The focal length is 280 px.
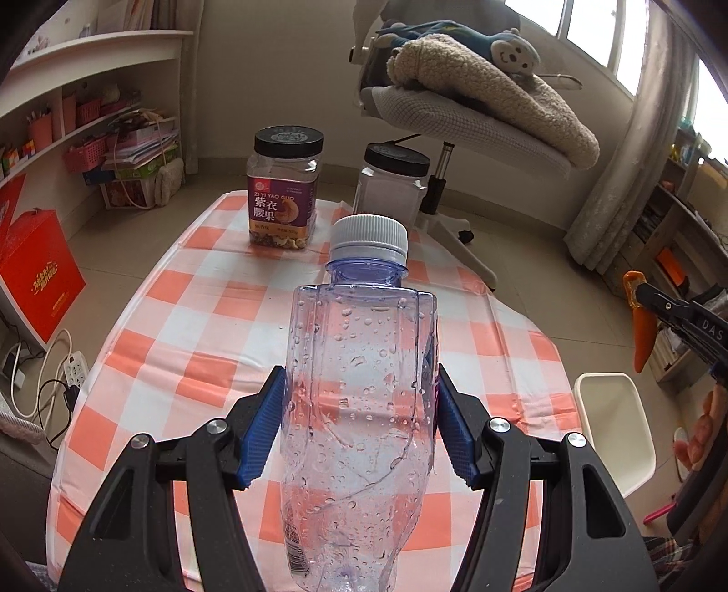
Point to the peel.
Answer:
(644, 329)

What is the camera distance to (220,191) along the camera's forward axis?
103.0 cm

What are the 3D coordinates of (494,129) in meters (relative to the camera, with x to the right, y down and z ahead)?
(0.235, -0.297, 0.375)

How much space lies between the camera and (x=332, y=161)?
114.4 centimetres

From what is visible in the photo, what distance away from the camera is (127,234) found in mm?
766

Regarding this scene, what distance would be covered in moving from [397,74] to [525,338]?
48.7 cm

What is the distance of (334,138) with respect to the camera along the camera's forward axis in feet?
3.48

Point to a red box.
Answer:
(37,273)

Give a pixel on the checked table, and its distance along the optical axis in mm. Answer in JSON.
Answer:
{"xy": [218, 319], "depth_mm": 299}

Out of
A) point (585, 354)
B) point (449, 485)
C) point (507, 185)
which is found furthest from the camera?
point (507, 185)

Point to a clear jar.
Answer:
(394, 181)

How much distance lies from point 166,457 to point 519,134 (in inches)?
23.95

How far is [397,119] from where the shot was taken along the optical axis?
39.7 centimetres

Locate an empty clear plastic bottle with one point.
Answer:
(360, 386)

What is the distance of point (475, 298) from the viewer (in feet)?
1.31

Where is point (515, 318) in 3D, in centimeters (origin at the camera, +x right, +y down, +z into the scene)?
(24.5, 2.6, 38.9)

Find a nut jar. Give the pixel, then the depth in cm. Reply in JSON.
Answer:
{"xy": [281, 191], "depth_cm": 33.4}

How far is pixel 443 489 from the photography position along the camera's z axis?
0.21 metres

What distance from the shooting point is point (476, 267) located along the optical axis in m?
0.78

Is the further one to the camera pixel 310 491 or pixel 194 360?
pixel 194 360

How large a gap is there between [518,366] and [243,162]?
1.30 m

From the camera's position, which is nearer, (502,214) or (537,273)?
(537,273)

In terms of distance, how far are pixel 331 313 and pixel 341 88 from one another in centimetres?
117.5
